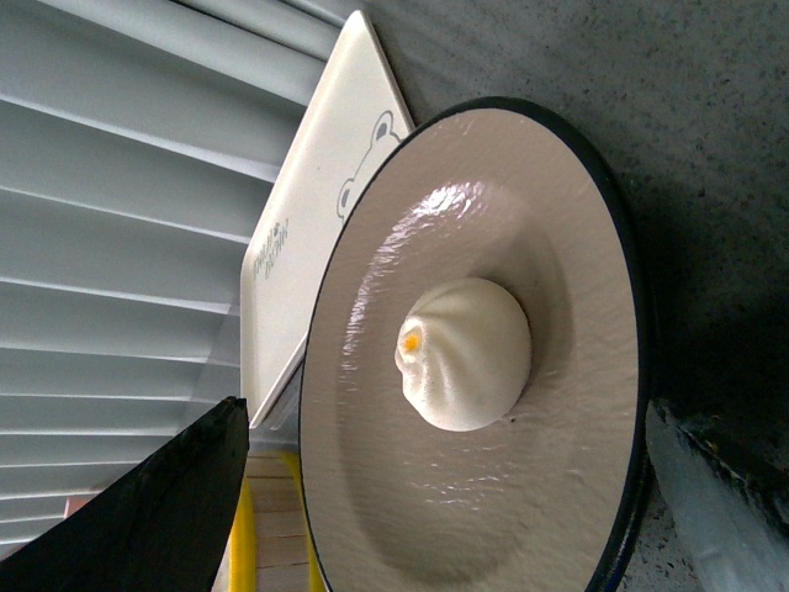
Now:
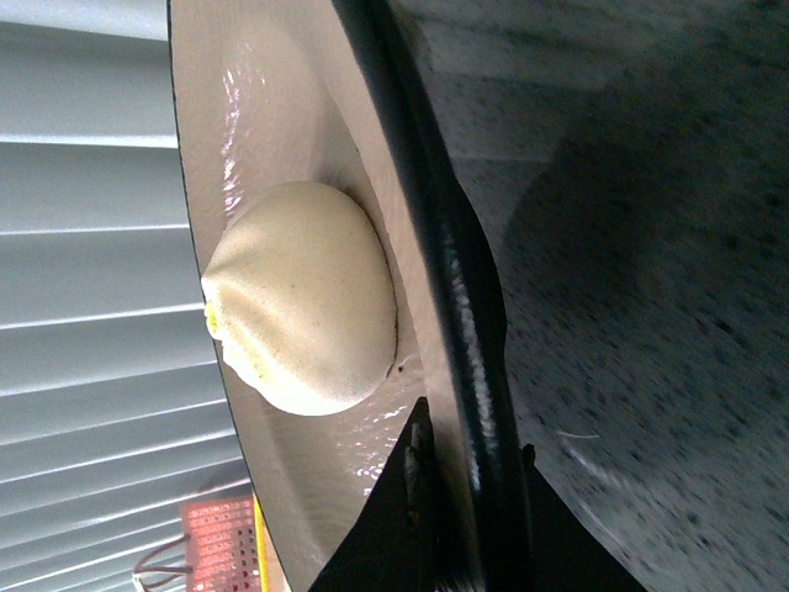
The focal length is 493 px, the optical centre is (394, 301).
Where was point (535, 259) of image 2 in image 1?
hidden
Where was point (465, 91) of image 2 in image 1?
hidden
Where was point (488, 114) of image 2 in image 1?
hidden
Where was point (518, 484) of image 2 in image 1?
on the gripper
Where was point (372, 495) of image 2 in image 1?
on the gripper
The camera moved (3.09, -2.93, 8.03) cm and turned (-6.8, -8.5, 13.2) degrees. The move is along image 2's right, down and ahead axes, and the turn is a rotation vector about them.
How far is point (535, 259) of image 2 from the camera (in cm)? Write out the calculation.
In image 1: hidden, so can't triangulate
Depth ≈ 15.0 cm
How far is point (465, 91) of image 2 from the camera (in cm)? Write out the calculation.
In image 1: hidden, so can't triangulate
Depth ≈ 17.6 cm
